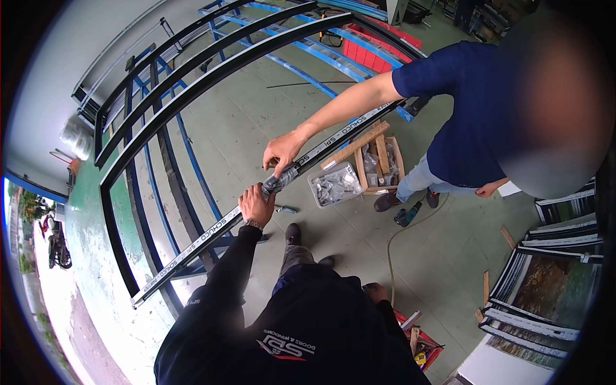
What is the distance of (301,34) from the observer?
830 millimetres

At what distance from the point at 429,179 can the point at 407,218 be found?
1.598 feet

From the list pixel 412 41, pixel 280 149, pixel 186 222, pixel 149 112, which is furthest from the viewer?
pixel 412 41

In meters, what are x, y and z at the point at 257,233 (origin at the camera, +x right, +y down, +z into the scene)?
(-0.139, 0.106, 0.513)

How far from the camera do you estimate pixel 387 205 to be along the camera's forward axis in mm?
1404

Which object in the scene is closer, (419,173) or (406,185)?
(419,173)

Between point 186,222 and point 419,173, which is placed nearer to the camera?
point 186,222

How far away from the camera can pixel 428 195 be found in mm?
1408

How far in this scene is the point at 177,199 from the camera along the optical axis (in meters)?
0.680

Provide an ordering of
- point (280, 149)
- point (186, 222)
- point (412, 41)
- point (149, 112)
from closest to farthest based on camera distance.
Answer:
point (280, 149)
point (186, 222)
point (149, 112)
point (412, 41)

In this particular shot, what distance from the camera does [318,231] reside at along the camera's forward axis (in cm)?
144.0

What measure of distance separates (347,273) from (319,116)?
1196 mm

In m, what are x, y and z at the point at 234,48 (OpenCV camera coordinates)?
(-0.980, -1.920, 1.944)

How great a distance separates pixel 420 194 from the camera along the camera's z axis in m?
1.449

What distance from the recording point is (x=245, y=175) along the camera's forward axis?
1.527m

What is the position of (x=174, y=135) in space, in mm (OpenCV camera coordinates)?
(-1391, -603, 1639)

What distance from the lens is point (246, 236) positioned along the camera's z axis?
0.486 m

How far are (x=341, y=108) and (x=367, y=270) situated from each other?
1.230 m

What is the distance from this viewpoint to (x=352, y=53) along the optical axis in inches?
68.81

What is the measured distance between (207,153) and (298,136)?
1463 mm

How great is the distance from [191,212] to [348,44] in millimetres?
2144

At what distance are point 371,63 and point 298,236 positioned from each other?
6.274 feet

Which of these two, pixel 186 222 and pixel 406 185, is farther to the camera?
pixel 406 185
